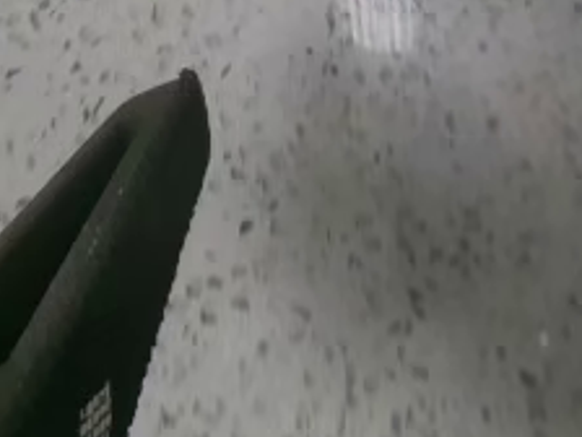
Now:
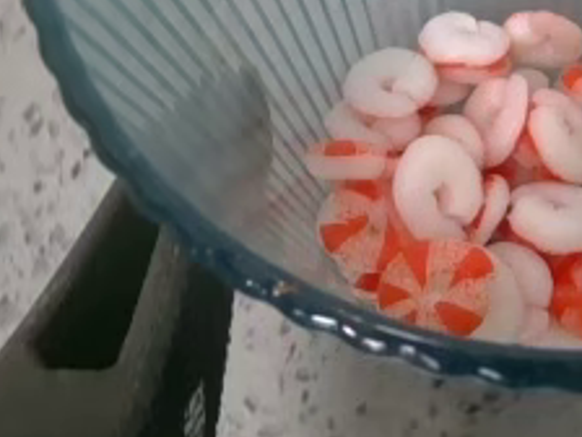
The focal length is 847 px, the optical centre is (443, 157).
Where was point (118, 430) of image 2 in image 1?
on the gripper
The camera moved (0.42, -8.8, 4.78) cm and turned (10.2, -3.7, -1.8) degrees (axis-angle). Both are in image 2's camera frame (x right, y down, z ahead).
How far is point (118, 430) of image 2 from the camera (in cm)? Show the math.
In image 1: it moves with the camera, so can't triangulate
Depth ≈ 7.2 cm
